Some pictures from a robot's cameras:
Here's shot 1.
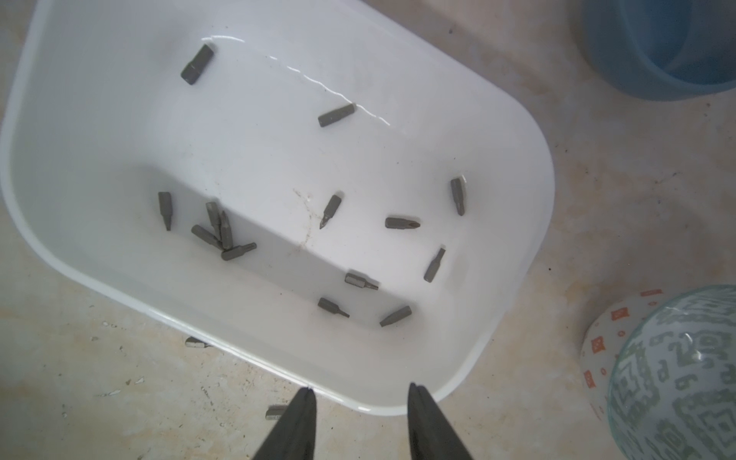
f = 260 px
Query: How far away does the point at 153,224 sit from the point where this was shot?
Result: 18.6cm
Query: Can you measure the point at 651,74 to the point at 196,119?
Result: 27.5cm
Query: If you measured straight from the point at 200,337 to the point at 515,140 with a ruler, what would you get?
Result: 18.5cm
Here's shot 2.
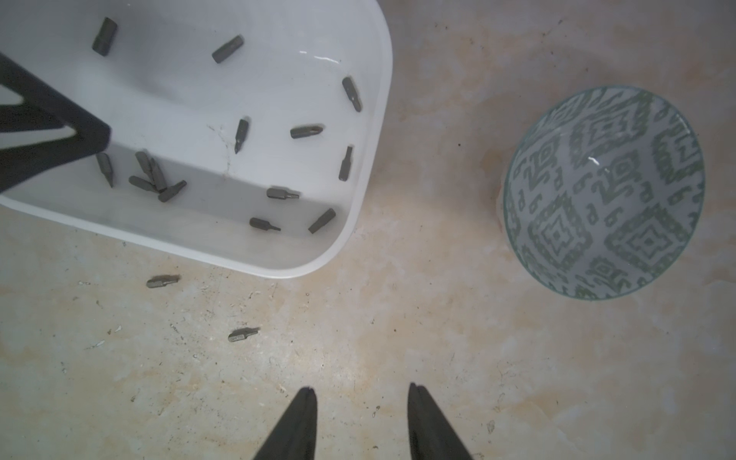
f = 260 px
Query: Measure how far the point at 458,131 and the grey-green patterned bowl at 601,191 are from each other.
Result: 11.4cm
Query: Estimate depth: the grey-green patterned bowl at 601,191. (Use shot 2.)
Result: 19.4cm
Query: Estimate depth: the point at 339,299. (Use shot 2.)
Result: 22.2cm
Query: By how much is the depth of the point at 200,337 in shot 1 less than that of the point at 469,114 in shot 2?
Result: 7.3cm
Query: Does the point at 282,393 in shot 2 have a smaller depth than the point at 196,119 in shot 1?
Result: no
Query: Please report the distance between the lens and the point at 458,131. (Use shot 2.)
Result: 20.6cm
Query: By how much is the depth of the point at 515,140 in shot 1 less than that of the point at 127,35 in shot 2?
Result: 6.9cm
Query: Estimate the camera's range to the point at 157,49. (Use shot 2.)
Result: 20.0cm
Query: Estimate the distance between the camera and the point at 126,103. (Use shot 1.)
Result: 17.4cm
